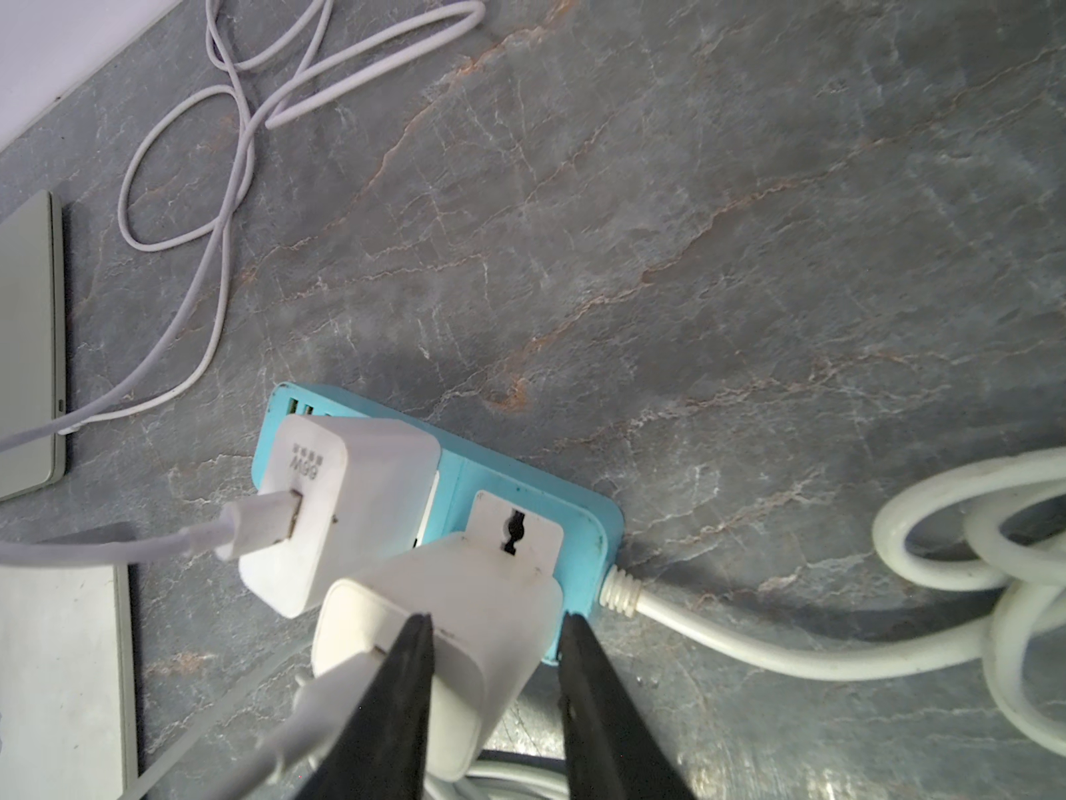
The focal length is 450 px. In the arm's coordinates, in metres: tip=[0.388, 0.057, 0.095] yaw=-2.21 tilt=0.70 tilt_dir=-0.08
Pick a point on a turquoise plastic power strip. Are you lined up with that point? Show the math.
Turquoise plastic power strip: at (583, 512)
Going straight down, the gripper lands at: (498, 640)
Gap right in the image ≈ 0.007 m
Gap up in the image ≈ 0.020 m
Image right, in the arm's axes = (cos(yaw), sin(yaw)) = (cos(-2.21), sin(-2.21)) = (-0.597, -0.803)
Image up, in the arm's axes = (-sin(yaw), cos(yaw)) = (0.803, -0.597)
Move = gap right · image right + gap up · image up = 0.007 · (-0.597, -0.803) + 0.020 · (0.803, -0.597) = (0.012, -0.018) m
Target = tip + move = (0.388, 0.057) + (0.012, -0.018) = (0.400, 0.039) m
Distance to move = √(0.012² + (-0.018)²) = 0.022 m
Lined up (within 0.02 m)? 0.022 ≥ 0.02, so no
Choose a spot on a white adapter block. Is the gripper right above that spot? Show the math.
White adapter block: at (490, 595)
Going straight down, the gripper lands at: (498, 640)
Gap right in the image ≈ -0.010 m
Gap up in the image ≈ 0.004 m
Image right, in the arm's axes = (cos(yaw), sin(yaw)) = (cos(-2.21), sin(-2.21)) = (-0.597, -0.803)
Image up, in the arm's axes = (-sin(yaw), cos(yaw)) = (0.803, -0.597)
Move = gap right · image right + gap up · image up = -0.010 · (-0.597, -0.803) + 0.004 · (0.803, -0.597) = (0.009, 0.006) m
Target = tip + move = (0.388, 0.057) + (0.009, 0.006) = (0.397, 0.063) m
Distance to move = √(0.009² + 0.006²) = 0.011 m
Lined up (within 0.02 m)? 0.011 < 0.02, so yes
